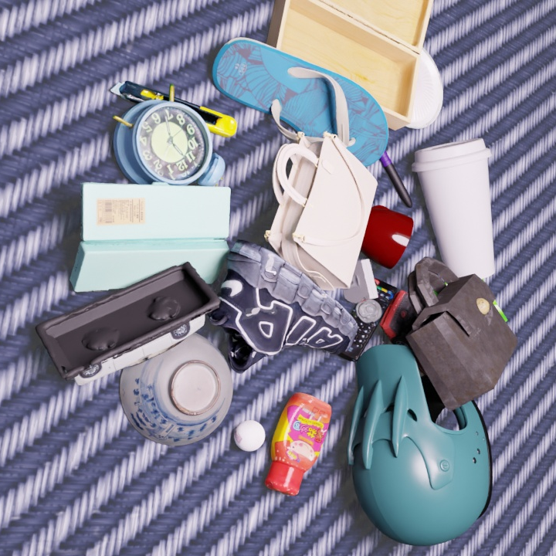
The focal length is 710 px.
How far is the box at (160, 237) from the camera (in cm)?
85.5
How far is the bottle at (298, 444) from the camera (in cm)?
97.8
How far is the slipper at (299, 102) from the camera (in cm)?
101.3
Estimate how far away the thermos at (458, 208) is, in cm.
117.8
